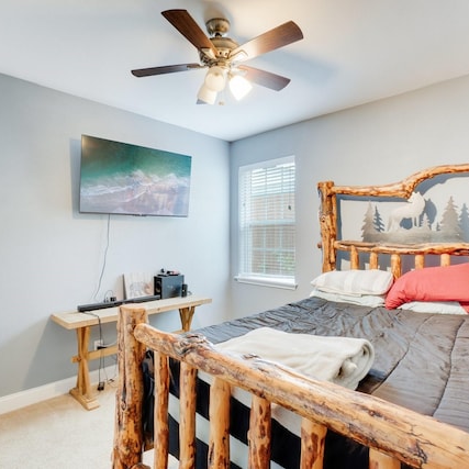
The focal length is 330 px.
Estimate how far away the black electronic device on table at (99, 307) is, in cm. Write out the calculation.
Edges: (77, 309), (121, 302)
True size ≈ 38.9 cm
Size in pixels = √((121 − 77)² + (309 − 302)²) = 45 px
Distance = focal length × true size / size in pixels = 330 × 38.9 / 45 = 285.3 cm
